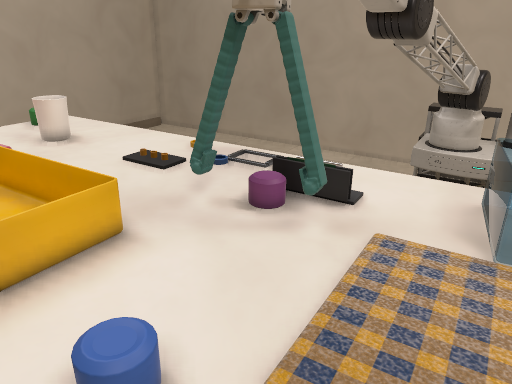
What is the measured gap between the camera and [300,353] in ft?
1.231

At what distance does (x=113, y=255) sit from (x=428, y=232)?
0.489 metres

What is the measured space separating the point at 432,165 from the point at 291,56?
112.7cm

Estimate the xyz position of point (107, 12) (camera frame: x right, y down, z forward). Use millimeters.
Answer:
(-1499, -1812, 4018)

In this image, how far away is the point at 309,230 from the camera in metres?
0.646

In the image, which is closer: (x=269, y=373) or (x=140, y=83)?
(x=269, y=373)

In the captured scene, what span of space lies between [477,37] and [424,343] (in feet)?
10.721

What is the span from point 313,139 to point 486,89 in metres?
1.182

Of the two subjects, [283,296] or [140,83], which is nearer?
[283,296]

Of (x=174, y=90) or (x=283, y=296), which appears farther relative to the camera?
(x=174, y=90)

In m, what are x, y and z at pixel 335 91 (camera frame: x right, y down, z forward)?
(0.736, -0.930, 3.684)

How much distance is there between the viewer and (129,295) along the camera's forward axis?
48.0 cm

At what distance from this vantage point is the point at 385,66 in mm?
3388

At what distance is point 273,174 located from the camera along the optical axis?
0.743 metres

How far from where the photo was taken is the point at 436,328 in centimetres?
41.0

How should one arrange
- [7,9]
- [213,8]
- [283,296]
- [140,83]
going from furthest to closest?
1. [140,83]
2. [213,8]
3. [7,9]
4. [283,296]

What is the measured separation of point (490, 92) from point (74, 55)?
11.992 ft

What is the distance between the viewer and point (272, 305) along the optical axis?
46.5 centimetres

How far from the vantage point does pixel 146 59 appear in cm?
456.6

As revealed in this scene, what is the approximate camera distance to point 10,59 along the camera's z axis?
10.935 feet

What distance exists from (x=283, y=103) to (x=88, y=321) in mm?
3742

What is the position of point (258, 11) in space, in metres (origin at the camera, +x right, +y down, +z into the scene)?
(0.004, -0.284, 0.627)

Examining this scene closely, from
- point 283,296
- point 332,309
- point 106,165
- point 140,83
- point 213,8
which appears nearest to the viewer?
point 332,309
